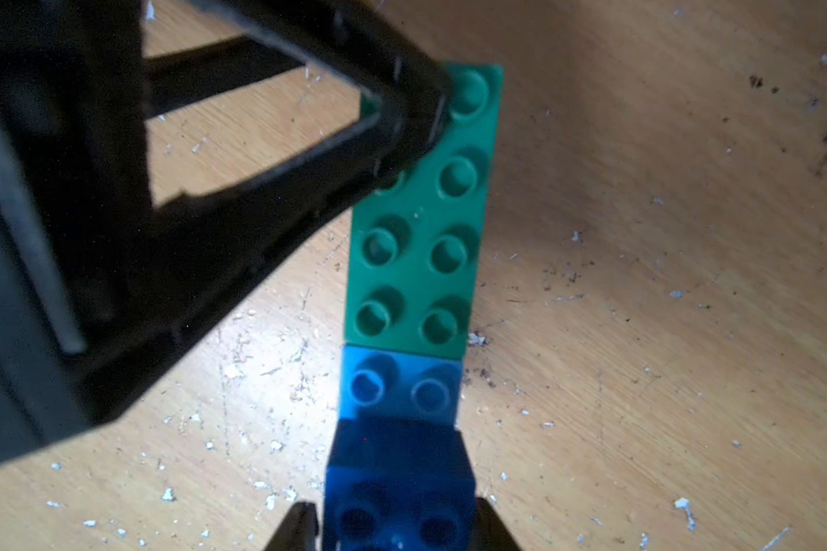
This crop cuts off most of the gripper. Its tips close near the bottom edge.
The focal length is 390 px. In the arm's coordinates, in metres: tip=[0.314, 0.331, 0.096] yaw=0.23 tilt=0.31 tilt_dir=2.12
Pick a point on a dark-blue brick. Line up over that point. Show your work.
Dark-blue brick: at (396, 533)
Where the gripper would land: (378, 523)
Offset right in the image ≈ 0.005 m
Offset up in the image ≈ 0.006 m (measured parallel to the ground, though from here the point appears below the landing spot)
Image right, in the arm's axes = (cos(yaw), sin(yaw)) = (cos(0.23), sin(0.23)) = (0.974, 0.228)
Image up, in the arm's axes = (-sin(yaw), cos(yaw)) = (-0.228, 0.974)
Move = offset right × image right + offset up × image up = 0.005 × (0.974, 0.228) + 0.006 × (-0.228, 0.974) = (0.004, 0.007) m
Goal = tip + move = (0.314, 0.331) + (0.004, 0.007) = (0.318, 0.338) m
Length of the move = √(0.004² + 0.007²) = 0.008 m
Lined up already (within 0.02 m)? 0.008 < 0.02, so yes
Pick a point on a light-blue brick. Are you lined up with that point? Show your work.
Light-blue brick: at (400, 385)
Where the gripper would land: (378, 523)
Offset right in the image ≈ 0.005 m
Offset up in the image ≈ 0.031 m
Image right, in the arm's axes = (cos(yaw), sin(yaw)) = (cos(0.23), sin(0.23)) = (0.974, 0.228)
Image up, in the arm's axes = (-sin(yaw), cos(yaw)) = (-0.228, 0.974)
Move = offset right × image right + offset up × image up = 0.005 × (0.974, 0.228) + 0.031 × (-0.228, 0.974) = (-0.002, 0.031) m
Goal = tip + move = (0.314, 0.331) + (-0.002, 0.031) = (0.312, 0.362) m
Length of the move = √((-0.002)² + 0.031²) = 0.031 m
Lined up (within 0.02 m)? 0.031 ≥ 0.02, so no
